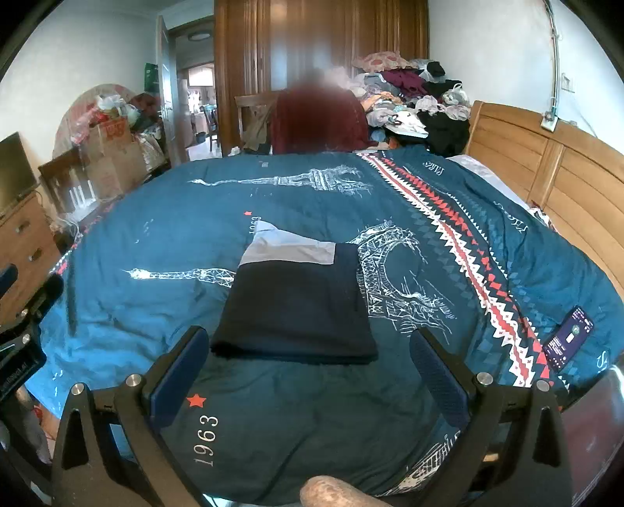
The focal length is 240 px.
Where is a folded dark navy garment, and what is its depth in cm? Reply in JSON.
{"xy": [296, 307], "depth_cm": 43.1}
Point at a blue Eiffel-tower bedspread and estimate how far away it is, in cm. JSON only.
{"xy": [272, 202], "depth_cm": 77.9}
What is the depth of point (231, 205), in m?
0.761
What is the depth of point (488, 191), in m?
0.672
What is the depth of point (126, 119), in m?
1.304
